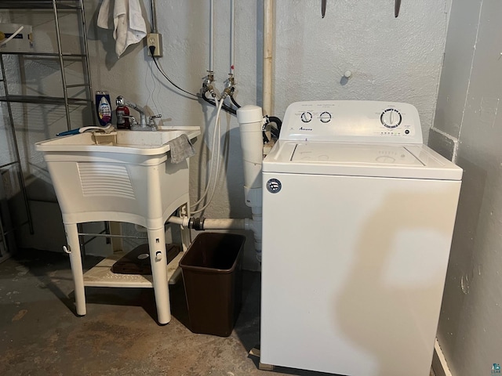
please estimate depth for the sink basin
(in metres) Round it. Answer in a sentence. Relative to the camera, the sink basin sits at a depth of 2.4 metres.
Which would measure longer end to end, the washer lid at (360, 160) or the detergent bottle at (103, 107)? Answer in a sentence. Regardless of how they appear in the image, the bigger of the washer lid at (360, 160) and the detergent bottle at (103, 107) is the washer lid.
Length of the white utility sink at (120, 196) (longest side)? (in metres) Round it. Answer in a sentence. Physically, the white utility sink at (120, 196) is about 0.8 metres in length.
